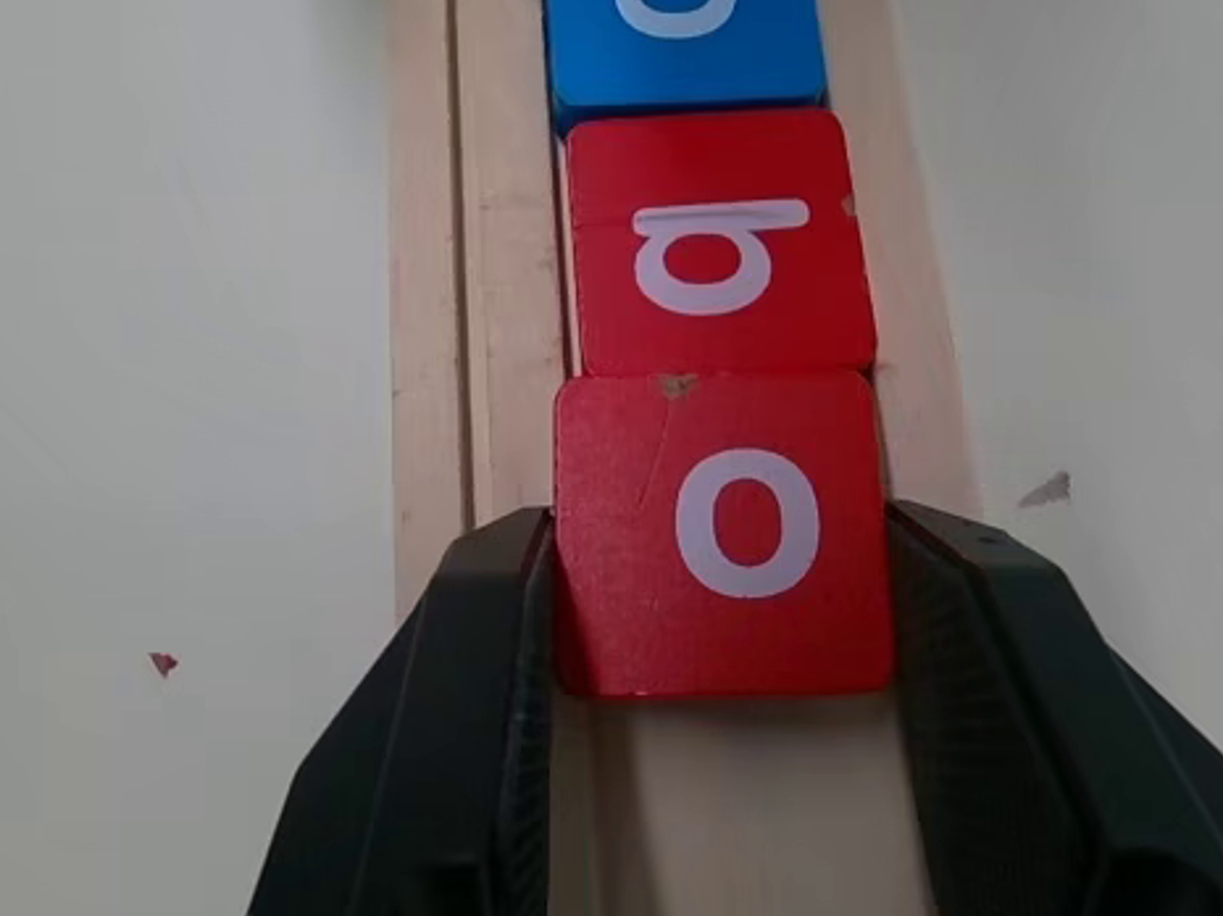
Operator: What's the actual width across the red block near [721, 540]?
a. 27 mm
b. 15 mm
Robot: a.
